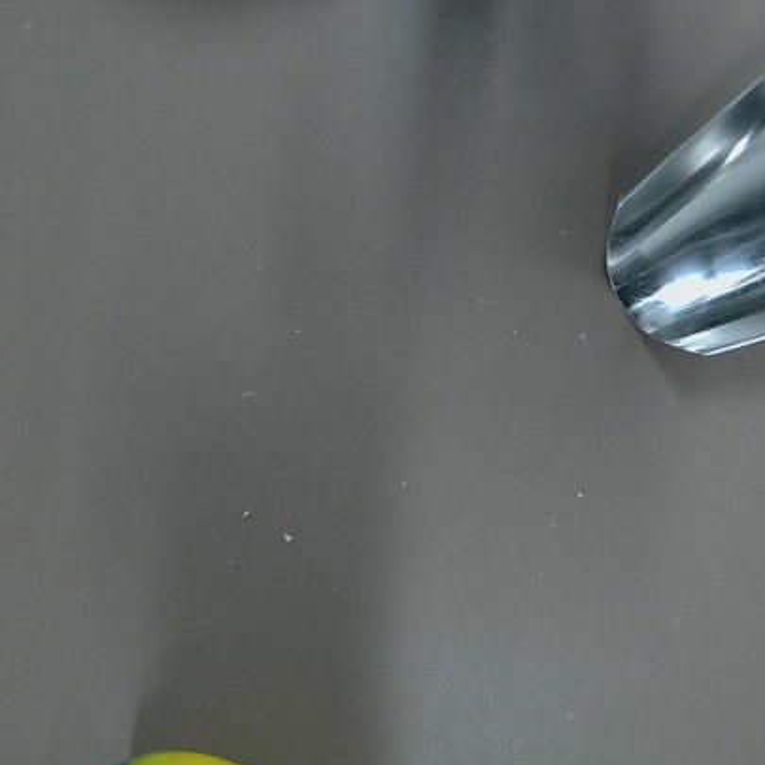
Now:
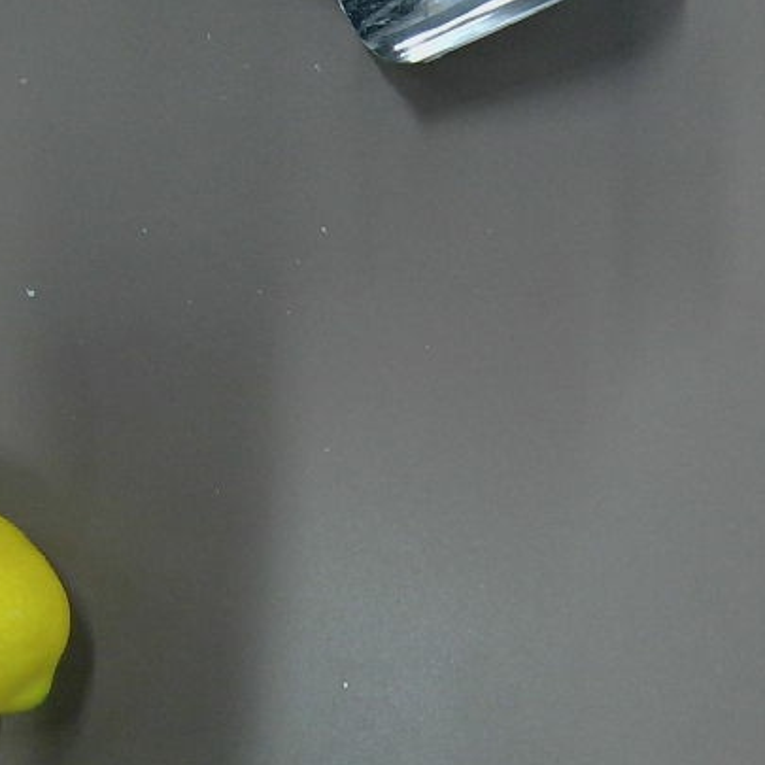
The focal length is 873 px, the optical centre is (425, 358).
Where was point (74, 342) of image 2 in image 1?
[326, 588]
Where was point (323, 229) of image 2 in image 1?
[580, 494]
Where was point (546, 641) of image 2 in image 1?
out of view
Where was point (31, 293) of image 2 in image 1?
[287, 537]
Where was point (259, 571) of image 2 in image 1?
out of view
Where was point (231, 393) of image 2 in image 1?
[478, 650]
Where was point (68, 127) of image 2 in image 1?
[337, 378]
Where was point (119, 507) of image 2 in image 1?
[358, 757]
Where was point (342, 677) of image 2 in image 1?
out of view
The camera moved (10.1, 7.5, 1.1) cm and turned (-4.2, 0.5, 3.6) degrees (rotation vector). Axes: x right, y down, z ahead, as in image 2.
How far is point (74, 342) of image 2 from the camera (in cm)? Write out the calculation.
Match in image 1: (326, 588)
Lens distortion: small
Without the rotation = (326, 588) rotated by (4.2, -0.5, -3.6) degrees = (332, 527)
Shift in x = 332 - 74 = 258 px
Pixels from centre = 332 - 425 = -93 px
Depth = (focal length · move right - pixels from centre · move ahead) / shift = (873 · 10.1 - (-93) · 1.1) / 258 = (8817.3 - (-102.3)) / 258 = 8919.6 / 258 = 34.6 cm
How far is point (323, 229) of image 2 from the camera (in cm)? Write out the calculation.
Match in image 1: (580, 494)
Lens distortion: small
Without the rotation = (580, 494) rotated by (4.2, -0.5, -3.6) degrees = (577, 419)
Shift in x = 577 - 323 = 254 px
Pixels from centre = 577 - 425 = 152 px
Depth = (focal length · move right - pixels from centre · move ahead) / shift = (873 · 10.1 - 152 · 1.1) / 254 = (8817.3 - 167.2) / 254 = 8650.1 / 254 = 34.1 cm
